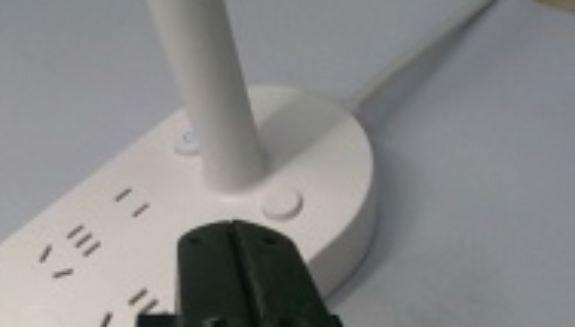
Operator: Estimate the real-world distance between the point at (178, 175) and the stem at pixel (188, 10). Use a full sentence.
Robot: The point at (178, 175) and the stem at pixel (188, 10) are 8.4 cm apart.
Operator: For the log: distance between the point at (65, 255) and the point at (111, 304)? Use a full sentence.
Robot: The point at (65, 255) and the point at (111, 304) sit about 3.2 cm from each other.
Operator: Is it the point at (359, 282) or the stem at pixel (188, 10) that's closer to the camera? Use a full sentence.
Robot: In the comparison between the point at (359, 282) and the stem at pixel (188, 10), the closer to the camera is the stem at pixel (188, 10).
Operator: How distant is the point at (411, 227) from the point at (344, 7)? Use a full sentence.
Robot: The point at (344, 7) and the point at (411, 227) are 14.4 cm apart.
